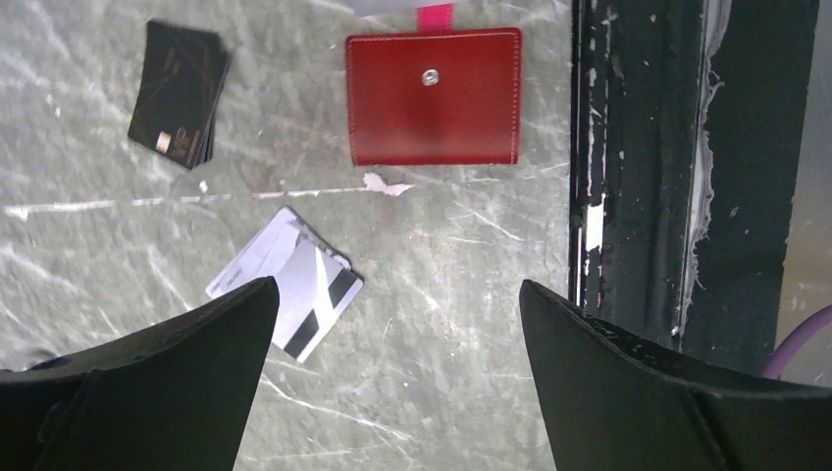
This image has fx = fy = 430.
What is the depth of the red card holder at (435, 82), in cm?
25.8
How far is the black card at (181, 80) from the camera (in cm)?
29.2
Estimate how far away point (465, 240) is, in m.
0.29
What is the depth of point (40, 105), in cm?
30.8
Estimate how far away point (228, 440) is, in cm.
11.1
